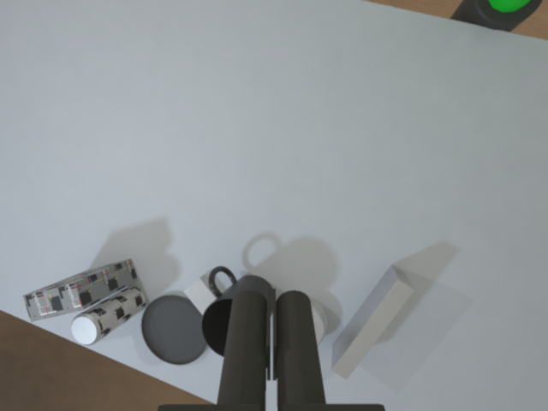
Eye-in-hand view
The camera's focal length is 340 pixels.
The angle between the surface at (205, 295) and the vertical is 90°.
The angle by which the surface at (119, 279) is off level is 90°.
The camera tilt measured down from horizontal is 77°.
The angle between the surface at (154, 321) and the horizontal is 1°.
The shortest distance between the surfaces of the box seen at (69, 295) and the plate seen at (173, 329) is 5 centimeters.
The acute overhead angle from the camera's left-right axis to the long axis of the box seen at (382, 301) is 58°.
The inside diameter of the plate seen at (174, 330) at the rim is 13 centimeters.
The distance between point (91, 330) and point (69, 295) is 6 centimeters.
